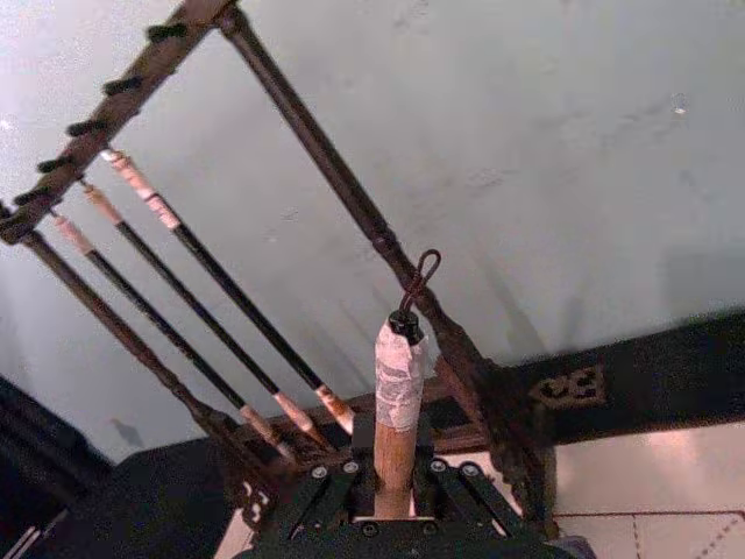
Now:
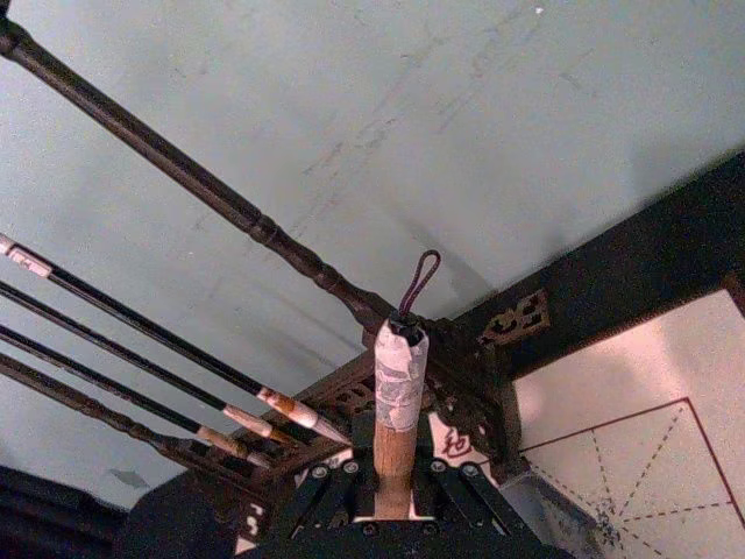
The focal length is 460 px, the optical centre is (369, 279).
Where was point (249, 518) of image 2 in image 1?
[255, 505]
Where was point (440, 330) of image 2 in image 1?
[500, 376]
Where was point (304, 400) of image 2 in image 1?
[354, 407]
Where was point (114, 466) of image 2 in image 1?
[119, 417]
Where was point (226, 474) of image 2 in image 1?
[246, 456]
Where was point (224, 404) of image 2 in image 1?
[276, 389]
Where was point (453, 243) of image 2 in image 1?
[523, 298]
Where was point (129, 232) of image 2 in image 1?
[224, 205]
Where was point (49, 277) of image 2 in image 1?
[174, 230]
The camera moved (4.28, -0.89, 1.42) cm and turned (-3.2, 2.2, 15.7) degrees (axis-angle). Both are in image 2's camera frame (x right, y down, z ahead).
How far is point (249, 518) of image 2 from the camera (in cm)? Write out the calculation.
Match in image 1: (255, 505)
Lens distortion: small
Without the rotation = (255, 505) rotated by (3.2, -2.2, -15.7) degrees = (301, 500)
Disparity in x = 301 - 249 = 52 px
Pixels from centre = 301 - 369 = -68 px
Depth = (focal length * move right - pixels from centre * move ahead) / disparity = (460 * 4.28 - (-68) * 1.42) / 52 = (1968.8 - (-96.56)) / 52 = 2065.36 / 52 = 39.7 cm
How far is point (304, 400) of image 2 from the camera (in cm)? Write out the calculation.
Match in image 1: (354, 407)
Lens distortion: small
Without the rotation = (354, 407) rotated by (3.2, -2.2, -15.7) degrees = (368, 382)
Disparity in x = 368 - 304 = 64 px
Pixels from centre = 368 - 369 = -1 px
Depth = (focal length * move right - pixels from centre * move ahead) / disparity = (460 * 4.28 - (-1) * 1.42) / 64 = (1968.8 - (-1.42)) / 64 = 1970.22 / 64 = 30.8 cm
